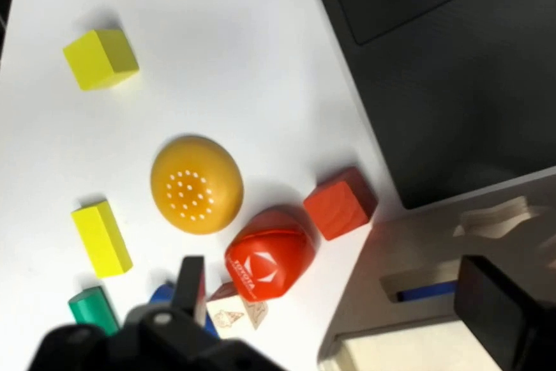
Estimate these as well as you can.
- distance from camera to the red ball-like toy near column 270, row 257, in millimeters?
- Approx. 269mm.
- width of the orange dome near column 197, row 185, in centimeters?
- Approx. 6.8cm.
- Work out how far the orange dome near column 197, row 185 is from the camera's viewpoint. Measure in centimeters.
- Approx. 30.2cm.
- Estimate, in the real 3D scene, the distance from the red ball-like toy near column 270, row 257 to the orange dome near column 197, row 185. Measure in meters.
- Approx. 0.071m.
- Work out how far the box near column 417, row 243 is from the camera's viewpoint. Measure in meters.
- Approx. 0.223m.
